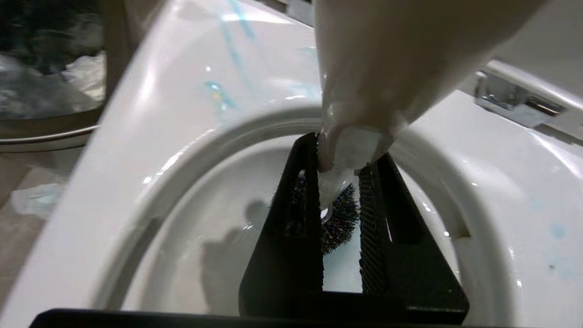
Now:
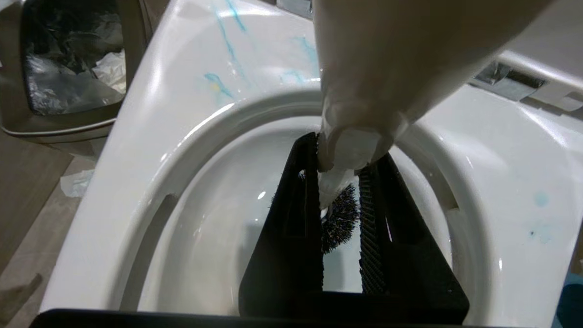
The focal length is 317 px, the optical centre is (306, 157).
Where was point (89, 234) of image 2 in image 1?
[52, 267]
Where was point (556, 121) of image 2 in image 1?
[567, 149]
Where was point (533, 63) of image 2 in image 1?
[554, 89]
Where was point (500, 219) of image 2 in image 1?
[519, 251]
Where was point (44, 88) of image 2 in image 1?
[2, 89]
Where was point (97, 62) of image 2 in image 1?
[68, 65]
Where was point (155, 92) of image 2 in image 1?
[148, 97]
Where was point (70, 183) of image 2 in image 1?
[24, 198]
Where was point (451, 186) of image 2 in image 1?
[463, 214]
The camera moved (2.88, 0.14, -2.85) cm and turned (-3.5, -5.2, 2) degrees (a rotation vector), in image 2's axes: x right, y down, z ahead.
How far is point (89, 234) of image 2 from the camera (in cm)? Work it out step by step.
Same point in image 1: (52, 267)
Lens distortion: small
Corrected for the turn = (52, 267) rotated by (3.5, 5.2, -2) degrees = (104, 247)
Shift in x = 104 - 89 = 15 px
Pixels from centre = 104 - 306 = -202 px
Depth = (focal length * move right - pixels from centre * move ahead) / shift = (317 * 2.88 - (-202) * (-2.85)) / 15 = (912.96 - 575.7) / 15 = 337.26 / 15 = 22.5 cm
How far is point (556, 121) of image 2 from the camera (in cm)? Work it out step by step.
Same point in image 1: (567, 149)
Lens distortion: small
Corrected for the turn = (567, 149) rotated by (3.5, 5.2, -2) degrees = (620, 118)
Shift in x = 620 - 556 = 64 px
Pixels from centre = 620 - 306 = 314 px
Depth = (focal length * move right - pixels from centre * move ahead) / shift = (317 * 2.88 - 314 * (-2.85)) / 64 = (912.96 - (-894.9)) / 64 = 1807.86 / 64 = 28.2 cm
